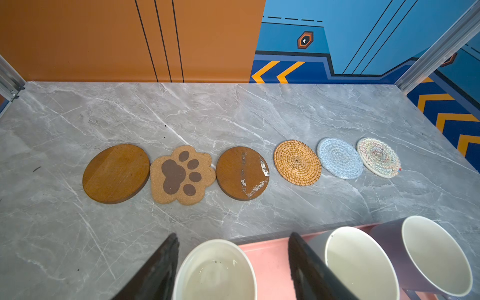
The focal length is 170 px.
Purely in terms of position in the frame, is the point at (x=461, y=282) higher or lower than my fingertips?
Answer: lower
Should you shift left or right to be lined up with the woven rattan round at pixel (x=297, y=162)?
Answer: right
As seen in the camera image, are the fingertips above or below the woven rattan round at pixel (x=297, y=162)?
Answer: below
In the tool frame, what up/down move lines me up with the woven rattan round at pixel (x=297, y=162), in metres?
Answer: down 0.110 metres
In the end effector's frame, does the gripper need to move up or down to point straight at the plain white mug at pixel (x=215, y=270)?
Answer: down
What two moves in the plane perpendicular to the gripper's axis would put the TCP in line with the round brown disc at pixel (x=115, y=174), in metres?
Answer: left 0.212 metres / down 0.091 metres
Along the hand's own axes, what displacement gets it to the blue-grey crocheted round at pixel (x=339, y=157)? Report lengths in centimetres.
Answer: right 25.2 centimetres / down 11.0 centimetres / forward 27.8 centimetres
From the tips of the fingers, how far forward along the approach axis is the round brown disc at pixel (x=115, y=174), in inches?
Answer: ~7.7 inches
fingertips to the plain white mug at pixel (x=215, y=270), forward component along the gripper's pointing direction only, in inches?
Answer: ~3.5 inches
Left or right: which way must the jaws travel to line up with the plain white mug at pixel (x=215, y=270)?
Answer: left
